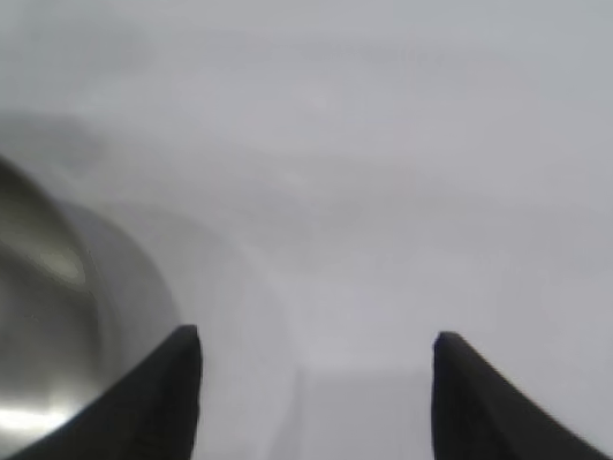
**Of the surface at (249, 409) and the surface at (368, 191), which is a longer way from the camera?**
The surface at (368, 191)

**Say how far the surface at (385, 100) is from the surface at (363, 250).**
~10.0 cm

**How far into the scene is the surface at (299, 419), counting from the camera?**
~27.1 cm

**Determine whether the surface at (438, 423) is positioned farther from the camera than the surface at (363, 250).**
Nope

**Of the surface at (385, 100) and the surface at (195, 274), which is a longer way from the camera?**
The surface at (385, 100)

